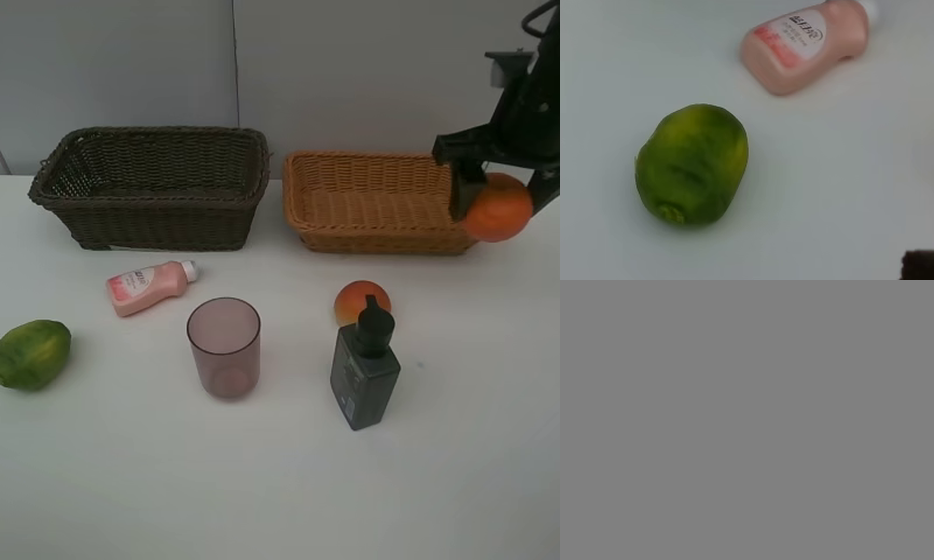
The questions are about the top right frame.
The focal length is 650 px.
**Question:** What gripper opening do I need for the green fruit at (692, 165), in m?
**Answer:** 0.058 m.

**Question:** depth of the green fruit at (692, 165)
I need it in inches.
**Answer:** 14.1 in.

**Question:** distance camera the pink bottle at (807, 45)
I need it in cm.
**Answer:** 43.5 cm.

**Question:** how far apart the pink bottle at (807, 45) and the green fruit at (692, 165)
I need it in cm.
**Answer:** 13.3 cm.

